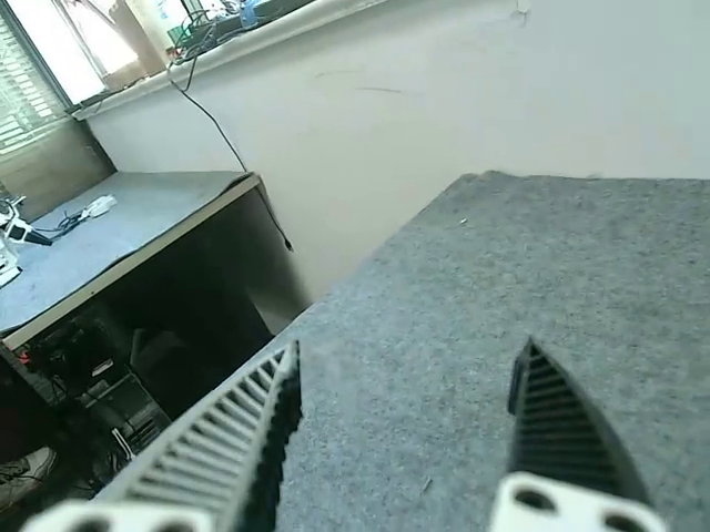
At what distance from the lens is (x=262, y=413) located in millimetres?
100

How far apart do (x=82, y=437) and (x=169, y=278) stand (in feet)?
1.814

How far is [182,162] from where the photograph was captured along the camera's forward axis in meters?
1.419

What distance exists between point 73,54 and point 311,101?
1.296 meters

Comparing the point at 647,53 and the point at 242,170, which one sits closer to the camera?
the point at 647,53

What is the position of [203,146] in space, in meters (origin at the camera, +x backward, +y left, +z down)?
(-1.271, 0.378, -0.303)

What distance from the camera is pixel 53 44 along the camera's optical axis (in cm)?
175.6

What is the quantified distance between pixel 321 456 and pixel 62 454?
51.51 inches

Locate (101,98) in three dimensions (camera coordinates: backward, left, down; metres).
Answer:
(-1.595, 0.797, -0.534)

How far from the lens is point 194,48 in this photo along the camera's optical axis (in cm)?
102.0

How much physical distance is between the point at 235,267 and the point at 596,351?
4.565 feet

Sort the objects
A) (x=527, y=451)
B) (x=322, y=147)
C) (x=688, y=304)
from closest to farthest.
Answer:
(x=527, y=451)
(x=688, y=304)
(x=322, y=147)

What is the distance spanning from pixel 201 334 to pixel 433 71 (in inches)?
41.50

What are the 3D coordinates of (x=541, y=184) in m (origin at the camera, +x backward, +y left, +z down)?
(-0.606, -0.228, -0.099)

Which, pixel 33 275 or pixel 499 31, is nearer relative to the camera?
pixel 499 31

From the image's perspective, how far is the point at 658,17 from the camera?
0.426 meters

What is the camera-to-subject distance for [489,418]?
1.156 feet

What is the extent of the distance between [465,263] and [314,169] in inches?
20.13

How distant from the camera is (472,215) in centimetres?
60.9

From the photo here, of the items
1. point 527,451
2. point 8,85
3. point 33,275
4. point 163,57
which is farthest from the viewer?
point 8,85

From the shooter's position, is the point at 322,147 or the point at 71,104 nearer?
the point at 322,147

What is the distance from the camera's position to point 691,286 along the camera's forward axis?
1.281 ft

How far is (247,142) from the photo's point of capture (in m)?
1.095
